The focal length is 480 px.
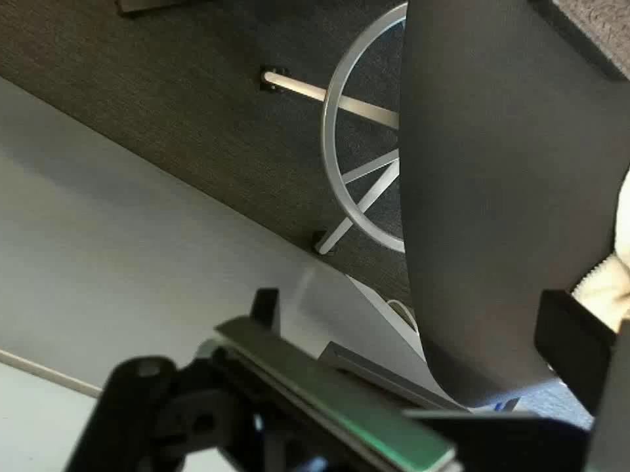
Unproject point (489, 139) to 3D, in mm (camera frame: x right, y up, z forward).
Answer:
(165, 92, 455)

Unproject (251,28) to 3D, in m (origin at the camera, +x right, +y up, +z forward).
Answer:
(-0.147, 0.481, 1.120)

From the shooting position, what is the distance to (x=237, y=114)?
116.3cm

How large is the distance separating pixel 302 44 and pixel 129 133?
45.7 centimetres

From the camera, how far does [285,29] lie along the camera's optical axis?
1137mm

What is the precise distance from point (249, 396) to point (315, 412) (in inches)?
0.85

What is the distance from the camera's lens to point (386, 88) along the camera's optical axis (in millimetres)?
1246

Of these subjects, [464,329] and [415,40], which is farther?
[464,329]

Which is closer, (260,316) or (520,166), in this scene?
(260,316)

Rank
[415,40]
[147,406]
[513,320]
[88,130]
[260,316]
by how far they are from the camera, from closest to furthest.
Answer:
[147,406]
[260,316]
[415,40]
[513,320]
[88,130]

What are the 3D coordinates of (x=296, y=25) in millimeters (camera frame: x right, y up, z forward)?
(-44, 499, 1140)

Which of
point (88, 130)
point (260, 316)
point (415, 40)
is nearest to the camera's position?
point (260, 316)

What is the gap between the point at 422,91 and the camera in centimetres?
43.8

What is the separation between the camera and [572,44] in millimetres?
442

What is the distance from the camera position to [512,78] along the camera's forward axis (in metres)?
0.442

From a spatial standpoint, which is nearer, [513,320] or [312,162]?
[513,320]

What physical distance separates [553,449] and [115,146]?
3.634 feet

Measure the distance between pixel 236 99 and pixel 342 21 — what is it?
31.9 cm

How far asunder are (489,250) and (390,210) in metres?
0.830

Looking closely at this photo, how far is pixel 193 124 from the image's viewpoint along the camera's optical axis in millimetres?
1143

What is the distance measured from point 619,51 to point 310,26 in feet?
2.760

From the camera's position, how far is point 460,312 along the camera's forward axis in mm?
526

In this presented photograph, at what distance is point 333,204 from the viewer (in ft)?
4.203
